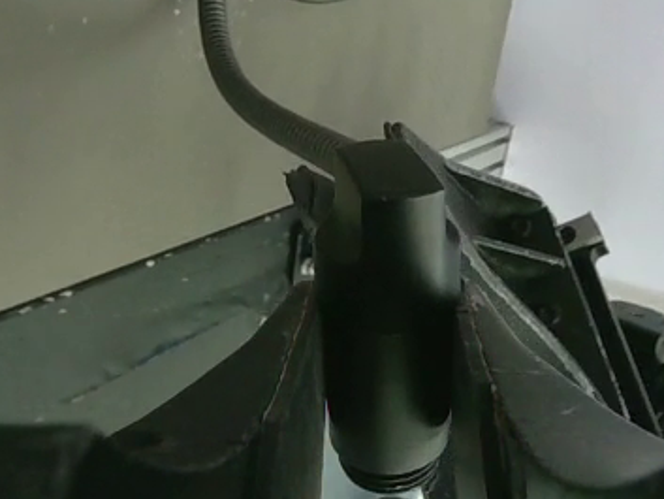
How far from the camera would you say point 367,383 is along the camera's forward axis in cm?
12.6

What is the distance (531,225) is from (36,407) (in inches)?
10.71

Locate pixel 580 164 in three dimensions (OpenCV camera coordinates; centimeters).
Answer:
(27.1, -9.2, 78.2)

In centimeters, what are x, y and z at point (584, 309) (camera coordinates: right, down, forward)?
(7.6, 1.8, 21.9)

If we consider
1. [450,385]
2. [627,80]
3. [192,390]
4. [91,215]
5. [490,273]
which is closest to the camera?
[192,390]

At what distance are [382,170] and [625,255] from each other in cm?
73.5

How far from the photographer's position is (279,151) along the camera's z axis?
48.4 cm

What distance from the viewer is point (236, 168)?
45.4cm

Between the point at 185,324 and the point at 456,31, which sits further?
the point at 456,31

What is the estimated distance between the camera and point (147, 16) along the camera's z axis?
1.167ft

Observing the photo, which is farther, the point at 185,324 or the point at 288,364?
the point at 185,324

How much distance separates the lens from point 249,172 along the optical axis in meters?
0.467

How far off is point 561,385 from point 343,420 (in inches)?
1.99

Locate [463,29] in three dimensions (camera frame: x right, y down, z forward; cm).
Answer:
(12.0, -20.1, 65.3)

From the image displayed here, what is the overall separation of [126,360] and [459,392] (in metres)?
0.336

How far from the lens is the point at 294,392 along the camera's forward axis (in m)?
0.097

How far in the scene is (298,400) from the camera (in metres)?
0.101

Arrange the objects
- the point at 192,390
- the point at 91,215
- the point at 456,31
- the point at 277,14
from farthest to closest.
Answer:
the point at 456,31
the point at 277,14
the point at 91,215
the point at 192,390

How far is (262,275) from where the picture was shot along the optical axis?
515 millimetres

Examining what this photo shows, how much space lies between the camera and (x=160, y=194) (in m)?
0.409

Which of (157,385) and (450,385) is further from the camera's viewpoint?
(157,385)

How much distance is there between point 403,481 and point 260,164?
1.163 ft

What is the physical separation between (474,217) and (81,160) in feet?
0.690
